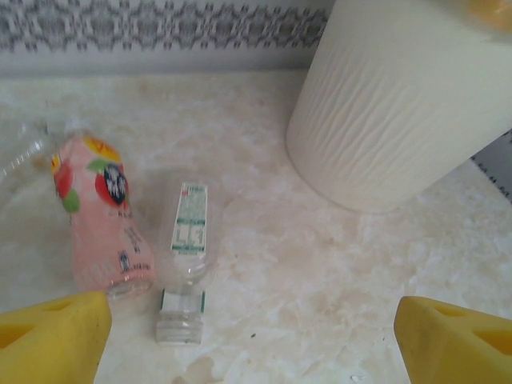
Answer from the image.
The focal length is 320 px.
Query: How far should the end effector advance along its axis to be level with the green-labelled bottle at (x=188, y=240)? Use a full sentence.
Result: Depth-wise, along the approach, the green-labelled bottle at (x=188, y=240) lies in front of the fingers by 17.4 centimeters.
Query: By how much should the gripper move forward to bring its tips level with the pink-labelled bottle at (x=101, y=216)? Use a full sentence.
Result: For the fingertips to be even with the pink-labelled bottle at (x=101, y=216), the arm must advance 17.2 centimeters.
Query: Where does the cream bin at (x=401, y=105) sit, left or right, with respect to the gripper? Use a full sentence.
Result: The cream bin at (x=401, y=105) lies to the gripper's right.
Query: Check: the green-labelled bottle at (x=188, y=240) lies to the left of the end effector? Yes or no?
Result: Yes.
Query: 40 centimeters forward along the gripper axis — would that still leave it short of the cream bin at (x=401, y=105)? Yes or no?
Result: No.
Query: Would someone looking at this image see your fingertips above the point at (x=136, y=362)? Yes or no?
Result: Yes.
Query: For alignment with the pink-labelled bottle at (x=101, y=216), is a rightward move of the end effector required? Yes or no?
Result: No.
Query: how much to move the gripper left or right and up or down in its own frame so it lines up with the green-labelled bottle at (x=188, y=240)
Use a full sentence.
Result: The in-plane displacement from the gripper axis to the green-labelled bottle at (x=188, y=240) amounts to 6.0 centimeters left and 9.4 centimeters down.
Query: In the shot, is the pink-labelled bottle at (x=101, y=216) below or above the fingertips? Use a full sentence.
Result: The pink-labelled bottle at (x=101, y=216) appears above the fingertips in the shot.
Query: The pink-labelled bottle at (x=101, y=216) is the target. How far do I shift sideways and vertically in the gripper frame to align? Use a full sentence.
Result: The in-plane displacement from the gripper axis to the pink-labelled bottle at (x=101, y=216) amounts to 13.5 centimeters left and 6.8 centimeters down.
